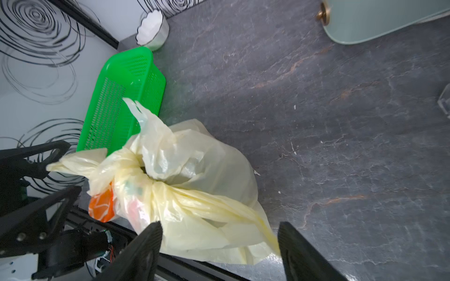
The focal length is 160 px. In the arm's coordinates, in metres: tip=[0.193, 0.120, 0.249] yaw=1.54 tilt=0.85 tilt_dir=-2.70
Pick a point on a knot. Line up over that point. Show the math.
Knot: at (143, 180)
Going straight down, the gripper lands at: (280, 200)
Gap right in the image ~ -0.087 m
Gap up in the image ~ 0.028 m
Image right, in the arm's axes = (cos(yaw), sin(yaw)) = (cos(1.54), sin(1.54)) = (0.031, 1.000)
Image up, in the arm's axes = (-sin(yaw), cos(yaw)) = (-1.000, 0.031)
Move = gap right * image right + gap up * image up = -0.087 * (0.031, 1.000) + 0.028 * (-1.000, 0.031) = (-0.031, -0.086) m
Target = tip + move = (0.193, 0.120) + (-0.031, -0.086) = (0.162, 0.034) m
Distance to move = sqrt((-0.031)**2 + (-0.086)**2) = 0.091 m
Lined up to begin with (within 0.02 m)? 0.091 >= 0.02, so no
